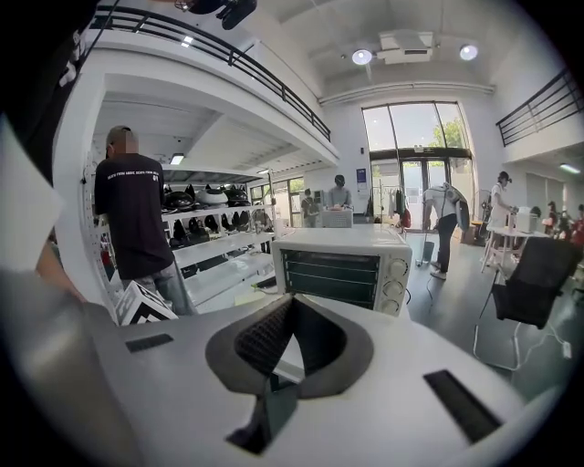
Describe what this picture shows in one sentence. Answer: A fisheye view from above a gripper shows a bright, high-ceilinged workspace with a white countertop appliance in front, shelves of dark items on the left, and several people working in the background.
Find the real distance, not the image one, between point (317, 107) and the oven seen at (345, 264). (Unit: meters) Answer: Around 5.68 m
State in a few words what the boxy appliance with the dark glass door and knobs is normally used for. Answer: Baking or heating food
So how far is point (259, 184) from point (291, 196) (meters)? Answer: Around 1.50 m
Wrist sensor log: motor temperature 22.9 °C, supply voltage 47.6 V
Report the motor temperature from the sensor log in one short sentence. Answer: The motor temperature is 22.9 °C.
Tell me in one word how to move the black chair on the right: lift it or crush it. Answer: Lift
